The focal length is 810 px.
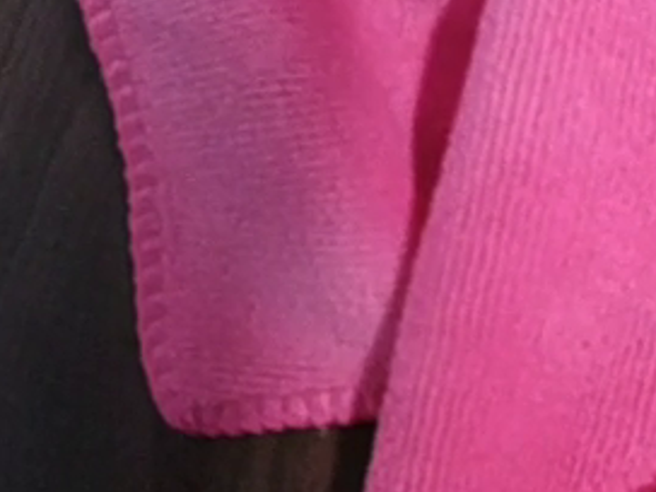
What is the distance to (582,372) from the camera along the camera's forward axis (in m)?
0.08

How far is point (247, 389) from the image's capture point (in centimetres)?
10.2

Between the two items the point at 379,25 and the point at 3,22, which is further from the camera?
the point at 3,22

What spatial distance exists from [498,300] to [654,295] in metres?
0.02

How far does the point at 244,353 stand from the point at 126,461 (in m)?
0.03

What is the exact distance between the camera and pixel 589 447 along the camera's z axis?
8.3 cm

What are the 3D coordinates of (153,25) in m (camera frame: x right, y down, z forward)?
(-0.023, -0.029, 0.103)

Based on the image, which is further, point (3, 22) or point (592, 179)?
point (3, 22)

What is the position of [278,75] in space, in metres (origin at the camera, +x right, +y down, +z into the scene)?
(-0.006, -0.021, 0.097)

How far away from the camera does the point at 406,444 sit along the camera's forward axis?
0.288 ft

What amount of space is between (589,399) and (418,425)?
0.02 meters

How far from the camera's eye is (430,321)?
0.290ft

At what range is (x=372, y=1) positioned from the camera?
0.10m

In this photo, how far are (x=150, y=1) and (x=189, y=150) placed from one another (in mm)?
21

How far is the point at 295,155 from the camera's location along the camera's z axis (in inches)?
3.81

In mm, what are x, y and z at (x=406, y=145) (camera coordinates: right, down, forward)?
(9, -12, 98)

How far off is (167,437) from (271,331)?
2.2cm

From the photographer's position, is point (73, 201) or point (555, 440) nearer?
point (555, 440)

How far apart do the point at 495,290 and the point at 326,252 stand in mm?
21

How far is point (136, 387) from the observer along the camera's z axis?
0.11m

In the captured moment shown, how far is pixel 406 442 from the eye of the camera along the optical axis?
0.09m
